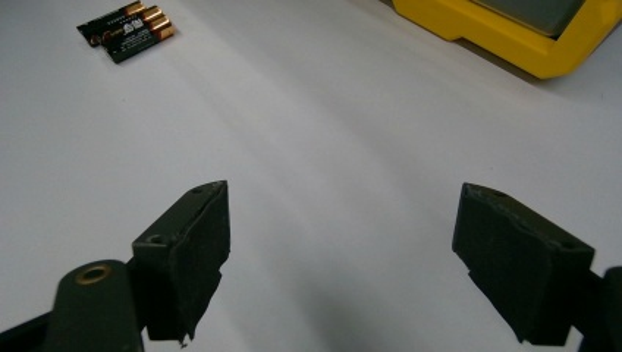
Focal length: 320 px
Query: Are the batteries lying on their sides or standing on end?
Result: Lying on their sides
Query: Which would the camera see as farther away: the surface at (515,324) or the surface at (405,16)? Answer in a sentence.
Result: The surface at (405,16) is farther.
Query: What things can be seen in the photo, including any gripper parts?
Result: Batteries, a yellow and grey object, black gripper fingers, a pale surface
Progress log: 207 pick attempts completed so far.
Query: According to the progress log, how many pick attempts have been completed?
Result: The log says 207 pick attempts have been completed.
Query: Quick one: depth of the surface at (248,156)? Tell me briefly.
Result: 17.9 cm, roughly.
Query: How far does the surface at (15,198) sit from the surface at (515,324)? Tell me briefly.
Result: Roughly 22.7 cm.
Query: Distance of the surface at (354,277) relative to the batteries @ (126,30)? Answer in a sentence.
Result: They're about 22.9 cm apart.
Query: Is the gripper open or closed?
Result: Open
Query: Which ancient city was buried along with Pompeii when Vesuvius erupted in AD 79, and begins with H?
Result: Herculaneum
